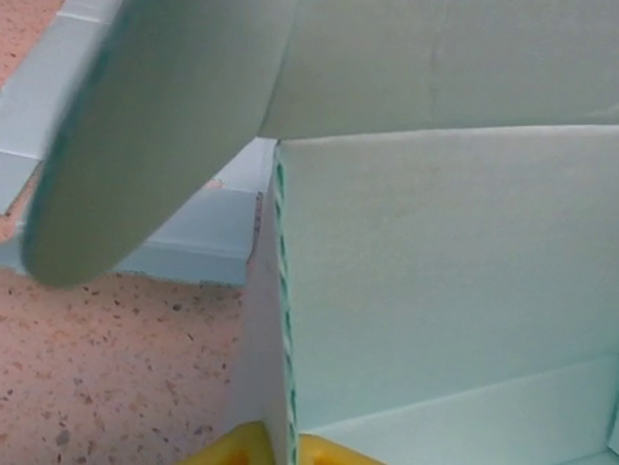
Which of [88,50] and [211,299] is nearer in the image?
[211,299]

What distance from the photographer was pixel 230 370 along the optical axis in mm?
196

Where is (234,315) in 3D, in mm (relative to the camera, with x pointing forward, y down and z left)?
(214, 33, 30)

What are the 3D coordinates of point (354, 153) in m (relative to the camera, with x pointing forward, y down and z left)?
(0.082, -0.011, -0.007)

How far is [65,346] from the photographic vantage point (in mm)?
190

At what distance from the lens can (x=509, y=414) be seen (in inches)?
7.11

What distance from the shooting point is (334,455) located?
0.08m

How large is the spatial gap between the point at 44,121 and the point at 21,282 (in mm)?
104

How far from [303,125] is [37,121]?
24.3cm

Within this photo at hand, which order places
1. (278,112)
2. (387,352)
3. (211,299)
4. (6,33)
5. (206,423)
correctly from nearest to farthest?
(278,112) → (387,352) → (206,423) → (211,299) → (6,33)

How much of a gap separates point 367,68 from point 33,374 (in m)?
0.17

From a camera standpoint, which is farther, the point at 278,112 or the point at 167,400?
the point at 167,400

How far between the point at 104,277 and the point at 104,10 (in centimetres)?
23.2

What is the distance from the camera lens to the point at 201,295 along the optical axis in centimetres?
21.9

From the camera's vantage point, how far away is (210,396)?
0.615 feet

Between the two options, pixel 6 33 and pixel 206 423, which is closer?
pixel 206 423

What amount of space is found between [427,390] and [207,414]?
0.243ft

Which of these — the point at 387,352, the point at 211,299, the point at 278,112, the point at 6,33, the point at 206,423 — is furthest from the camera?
the point at 6,33

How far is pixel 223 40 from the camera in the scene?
2.17 inches

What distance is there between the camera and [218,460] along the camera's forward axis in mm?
77

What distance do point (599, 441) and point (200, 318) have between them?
153mm

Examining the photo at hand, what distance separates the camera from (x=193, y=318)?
0.688 ft

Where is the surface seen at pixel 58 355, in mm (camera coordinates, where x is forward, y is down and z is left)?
(187, 43, 88)
